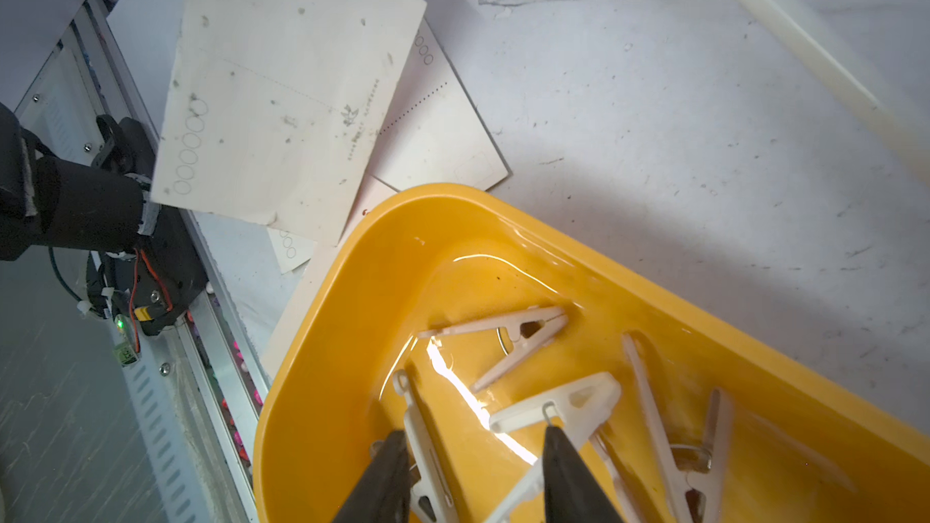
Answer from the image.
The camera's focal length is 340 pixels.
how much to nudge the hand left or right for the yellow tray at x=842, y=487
Right by 0.140 metres
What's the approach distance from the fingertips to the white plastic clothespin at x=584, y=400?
0.046 metres
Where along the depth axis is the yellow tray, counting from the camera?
0.129 metres
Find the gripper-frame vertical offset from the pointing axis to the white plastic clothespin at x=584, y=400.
Down by 0.035 metres
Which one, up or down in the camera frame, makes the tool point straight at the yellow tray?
Down
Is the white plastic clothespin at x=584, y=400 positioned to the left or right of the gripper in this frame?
Right
